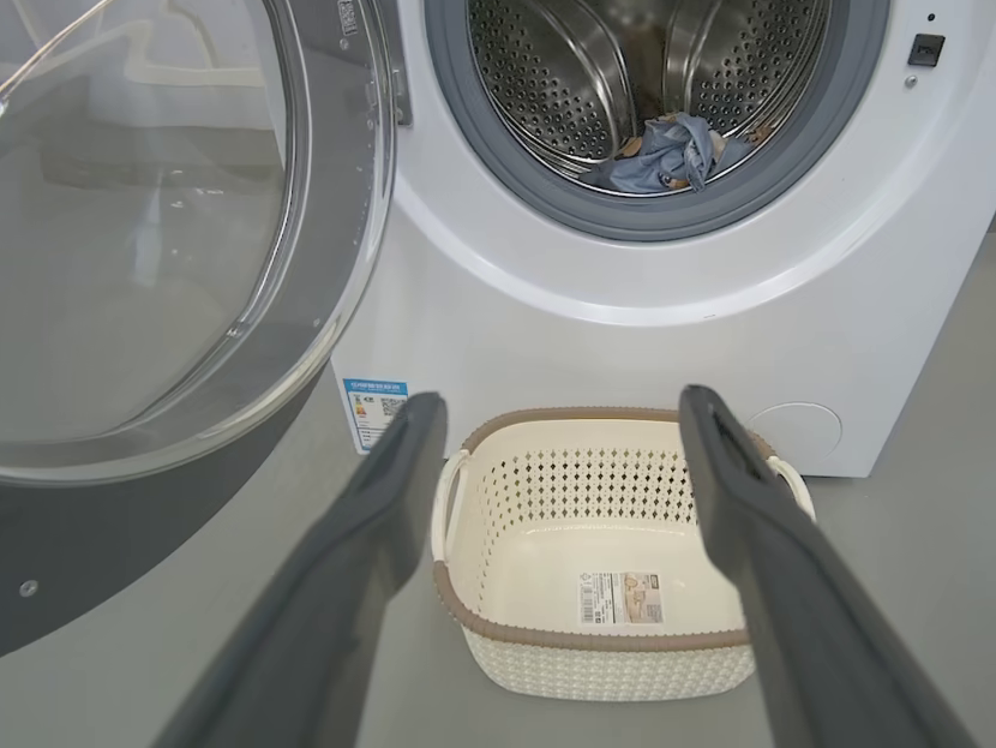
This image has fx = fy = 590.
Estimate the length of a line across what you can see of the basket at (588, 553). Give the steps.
Real span ≈ 22.6 cm
Edges: (578, 408), (599, 701)
Apparent span = √((599 - 578)² + (701 - 408)²) = 294 px
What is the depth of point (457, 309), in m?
0.509
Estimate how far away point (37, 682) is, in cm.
46.1
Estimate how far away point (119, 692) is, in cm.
46.0
